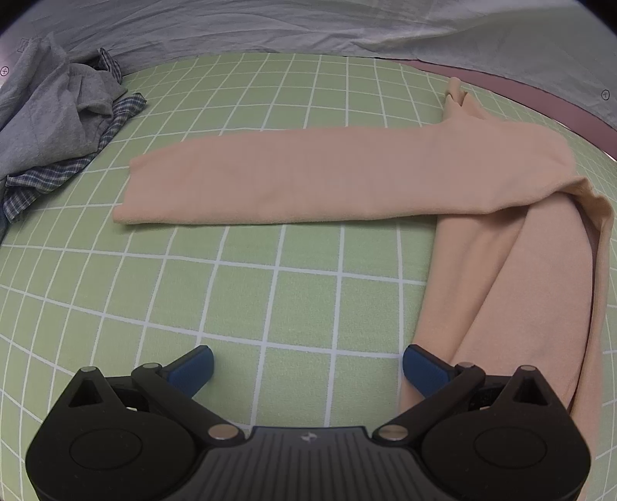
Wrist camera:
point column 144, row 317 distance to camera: 6.1in
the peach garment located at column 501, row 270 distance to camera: 5.7in
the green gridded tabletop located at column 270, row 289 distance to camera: 6.5in
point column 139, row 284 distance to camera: 6.5in
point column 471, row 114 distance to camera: 9.7in
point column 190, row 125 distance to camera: 9.4in
